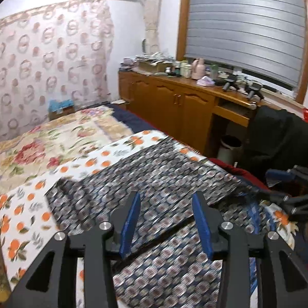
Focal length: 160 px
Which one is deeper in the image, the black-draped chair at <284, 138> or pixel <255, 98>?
pixel <255, 98>
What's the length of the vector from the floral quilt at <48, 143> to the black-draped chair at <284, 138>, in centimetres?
136.8
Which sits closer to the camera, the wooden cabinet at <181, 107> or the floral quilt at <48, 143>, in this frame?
floral quilt
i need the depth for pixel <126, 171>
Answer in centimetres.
33.1
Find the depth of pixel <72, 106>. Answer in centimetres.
163.3
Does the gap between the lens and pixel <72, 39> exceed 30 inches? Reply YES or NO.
YES
